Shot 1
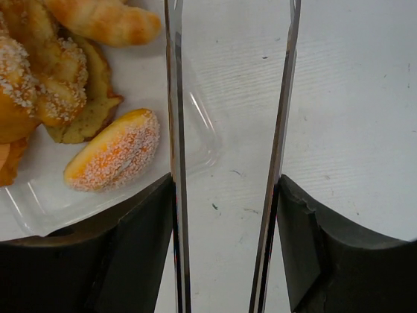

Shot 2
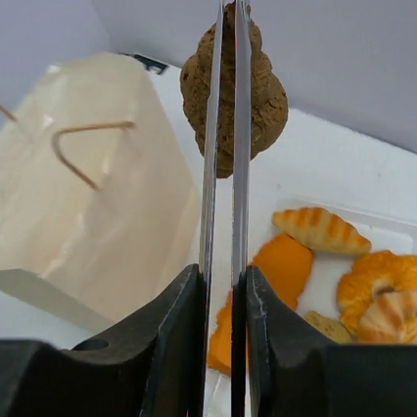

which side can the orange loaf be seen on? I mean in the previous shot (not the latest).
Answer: left
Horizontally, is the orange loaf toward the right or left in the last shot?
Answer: right
